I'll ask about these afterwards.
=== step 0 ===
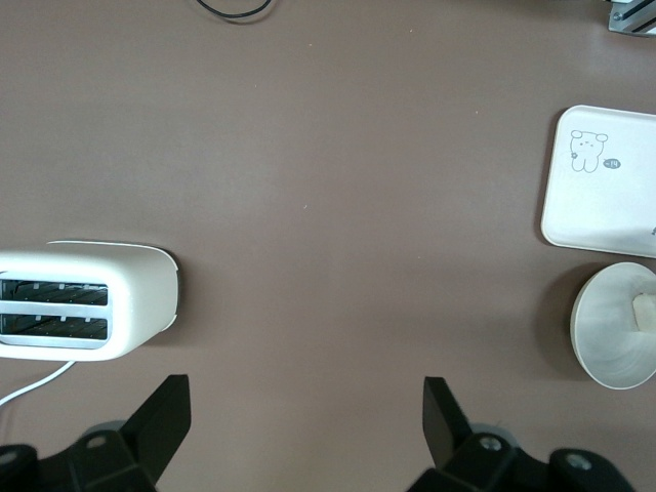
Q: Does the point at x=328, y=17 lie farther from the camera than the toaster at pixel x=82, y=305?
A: Yes
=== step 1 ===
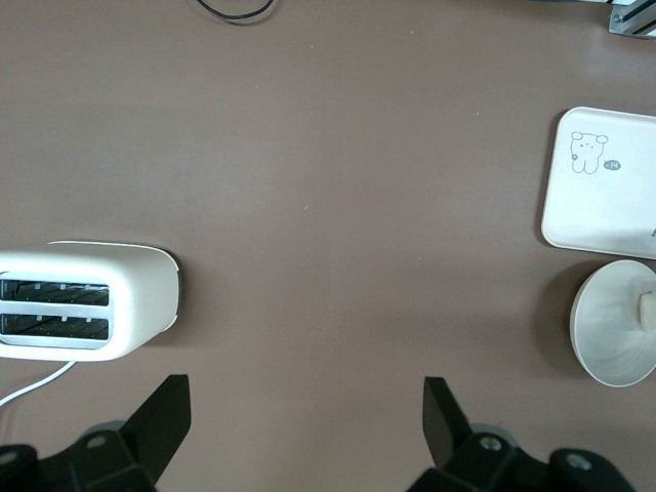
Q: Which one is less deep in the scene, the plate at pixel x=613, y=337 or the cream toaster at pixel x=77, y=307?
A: The cream toaster is closer.
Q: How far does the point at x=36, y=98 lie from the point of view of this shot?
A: Roughly 59.4 centimetres from the viewpoint.
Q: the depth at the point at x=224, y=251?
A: Somewhere near 62.3 centimetres.
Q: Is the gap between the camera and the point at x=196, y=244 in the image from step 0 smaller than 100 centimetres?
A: Yes
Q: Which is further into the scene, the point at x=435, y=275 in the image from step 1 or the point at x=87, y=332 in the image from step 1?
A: My answer is the point at x=435, y=275 in the image from step 1.
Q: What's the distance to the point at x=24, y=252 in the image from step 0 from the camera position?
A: That's 47.5 centimetres.
